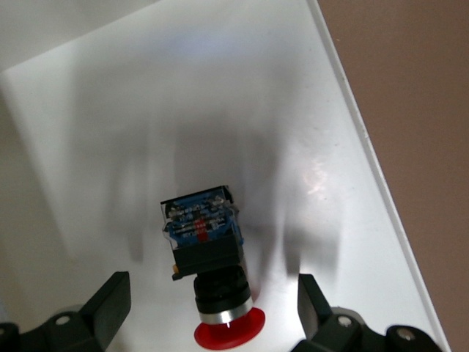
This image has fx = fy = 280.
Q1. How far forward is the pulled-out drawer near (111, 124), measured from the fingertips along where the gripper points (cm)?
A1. 2.0 cm

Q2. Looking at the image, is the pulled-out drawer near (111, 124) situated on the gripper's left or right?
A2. left

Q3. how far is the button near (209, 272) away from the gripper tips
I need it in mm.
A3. 24 mm

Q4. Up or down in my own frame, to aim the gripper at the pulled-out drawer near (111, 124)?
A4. up

